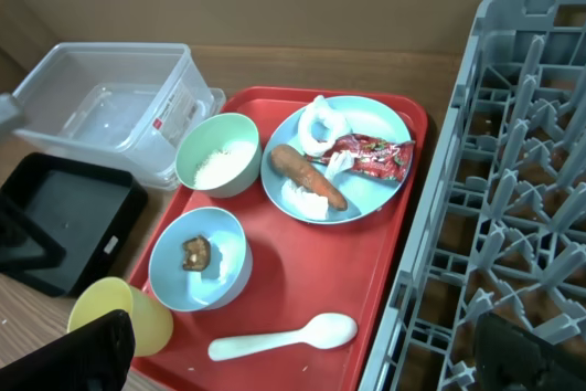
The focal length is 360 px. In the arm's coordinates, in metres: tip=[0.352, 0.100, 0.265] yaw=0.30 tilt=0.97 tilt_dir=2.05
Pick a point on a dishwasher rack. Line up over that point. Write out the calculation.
Dishwasher rack: pixel (551, 166)
Spot straight below the gripper: (369, 373)
Error right in the picture ≈ 0.193 m
Error up in the picture ≈ 0.195 m
Picture right, in the arm's axes = (cos(yaw), sin(yaw)) = (cos(0.30), sin(0.30)) = (0.955, 0.296)
Picture up, in the arm's axes = (-sin(yaw), cos(yaw)) = (-0.296, 0.955)
Move = error right · picture right + error up · picture up = 0.193 · (0.955, 0.296) + 0.195 · (-0.296, 0.955) = (0.127, 0.243) m
New position = tip + move = (0.352, 0.100) + (0.127, 0.243) = (0.479, 0.343) m
Length of the move = √(0.127² + 0.243²) = 0.274 m
Lined up already (within 0.02 m)? 0.274 ≥ 0.02, so no
